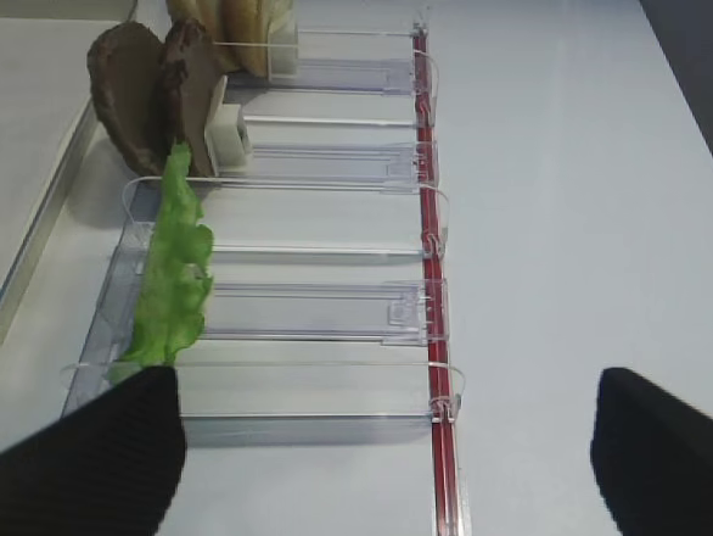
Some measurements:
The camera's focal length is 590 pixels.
Input: What distance along the pointing axis separates the jaws from the green lettuce?
Output: About 120 mm along the axis.
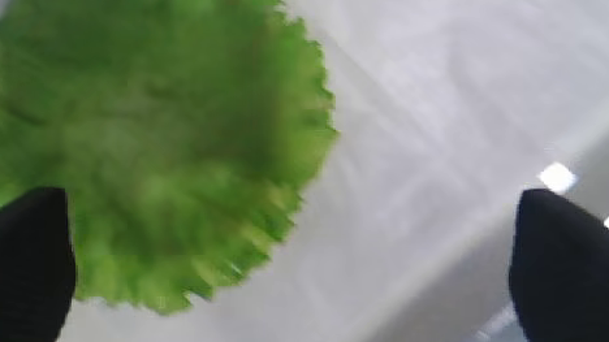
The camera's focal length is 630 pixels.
Input: What distance along the pointing axis separates the jaws from the ruffled green lettuce?
Output: About 82 mm along the axis.
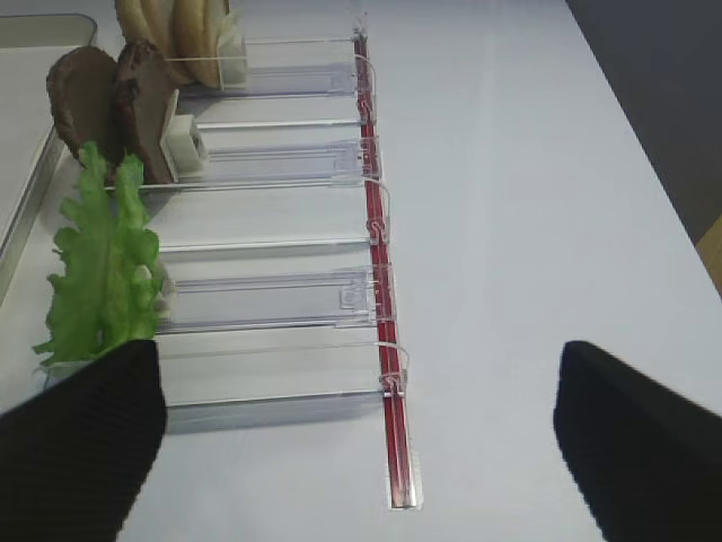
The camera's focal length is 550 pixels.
Input: What distance along the pointing axis separates the jaws from the green lettuce?
Output: About 132 mm along the axis.
